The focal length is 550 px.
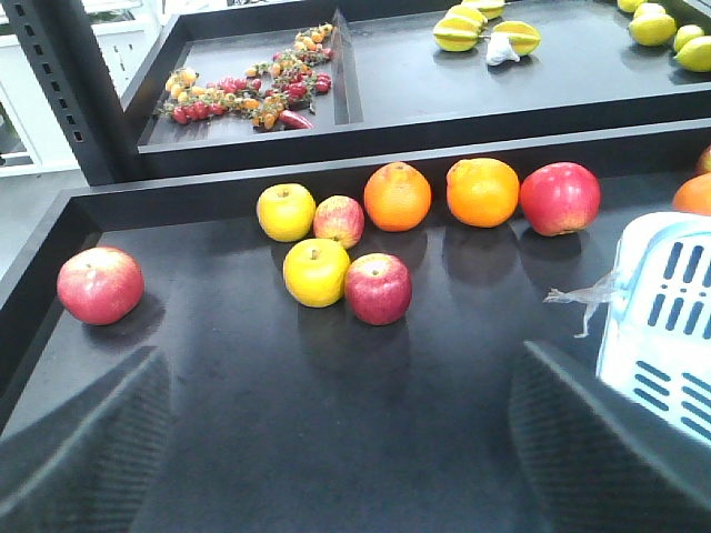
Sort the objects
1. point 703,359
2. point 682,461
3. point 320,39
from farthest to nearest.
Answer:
point 320,39
point 703,359
point 682,461

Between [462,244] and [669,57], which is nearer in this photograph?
[462,244]

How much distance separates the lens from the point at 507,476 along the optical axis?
47.9cm

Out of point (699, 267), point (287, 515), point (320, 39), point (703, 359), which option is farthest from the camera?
point (320, 39)

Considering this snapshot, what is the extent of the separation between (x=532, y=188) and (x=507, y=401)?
0.277 meters

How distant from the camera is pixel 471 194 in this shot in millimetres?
697

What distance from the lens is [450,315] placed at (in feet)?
2.058

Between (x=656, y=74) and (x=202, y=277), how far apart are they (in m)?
0.888

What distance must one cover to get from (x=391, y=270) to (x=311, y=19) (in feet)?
3.288

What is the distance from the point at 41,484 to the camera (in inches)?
2.73

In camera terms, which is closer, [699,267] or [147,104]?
[699,267]

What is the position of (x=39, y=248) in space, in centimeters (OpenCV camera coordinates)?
(-38.2, 0.7, 69.9)

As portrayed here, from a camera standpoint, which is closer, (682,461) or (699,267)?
(682,461)

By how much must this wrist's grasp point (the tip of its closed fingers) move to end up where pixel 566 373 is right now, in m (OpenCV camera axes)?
(0.040, -0.006, -0.020)

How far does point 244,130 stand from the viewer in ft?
3.363

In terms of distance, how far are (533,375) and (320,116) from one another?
98.0 cm

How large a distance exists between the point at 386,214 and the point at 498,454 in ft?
1.078

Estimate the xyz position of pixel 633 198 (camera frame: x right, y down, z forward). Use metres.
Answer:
(0.400, -0.061, 0.759)

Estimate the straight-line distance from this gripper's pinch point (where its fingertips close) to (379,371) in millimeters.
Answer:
469

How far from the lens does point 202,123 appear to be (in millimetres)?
1066

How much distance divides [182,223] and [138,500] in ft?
2.454

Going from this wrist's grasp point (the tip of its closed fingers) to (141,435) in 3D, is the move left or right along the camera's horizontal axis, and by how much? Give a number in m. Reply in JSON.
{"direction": "left", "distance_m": 0.037}

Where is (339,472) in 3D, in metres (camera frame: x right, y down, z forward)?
(-0.003, 0.207, 0.496)

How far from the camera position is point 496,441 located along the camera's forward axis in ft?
1.659

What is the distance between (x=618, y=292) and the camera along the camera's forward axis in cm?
42.3

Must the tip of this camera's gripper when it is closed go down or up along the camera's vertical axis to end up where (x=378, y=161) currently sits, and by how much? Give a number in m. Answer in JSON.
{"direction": "up", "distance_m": 0.144}

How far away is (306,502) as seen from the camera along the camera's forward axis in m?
0.477
